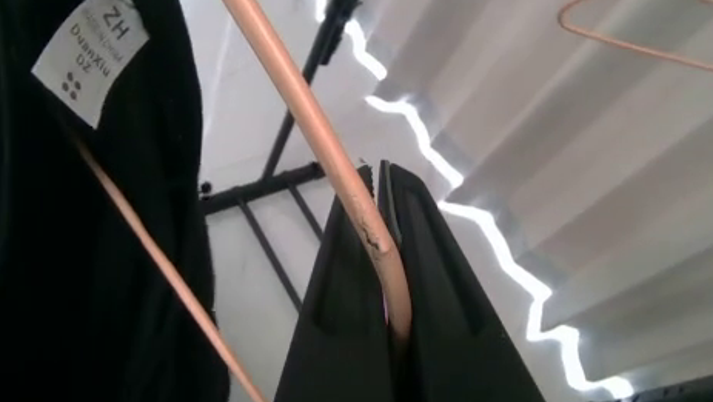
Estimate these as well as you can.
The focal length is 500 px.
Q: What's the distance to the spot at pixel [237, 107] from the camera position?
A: about 1.36 m
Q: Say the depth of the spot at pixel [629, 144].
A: about 1.14 m
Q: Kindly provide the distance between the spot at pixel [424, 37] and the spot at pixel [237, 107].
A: about 0.58 m
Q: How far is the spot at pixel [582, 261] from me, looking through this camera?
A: about 1.35 m
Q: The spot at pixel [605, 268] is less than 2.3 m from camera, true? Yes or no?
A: yes
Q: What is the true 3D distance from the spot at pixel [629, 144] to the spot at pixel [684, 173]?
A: about 0.13 m
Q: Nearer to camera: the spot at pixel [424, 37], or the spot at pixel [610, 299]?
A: the spot at pixel [610, 299]
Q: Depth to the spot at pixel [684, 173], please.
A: about 1.07 m
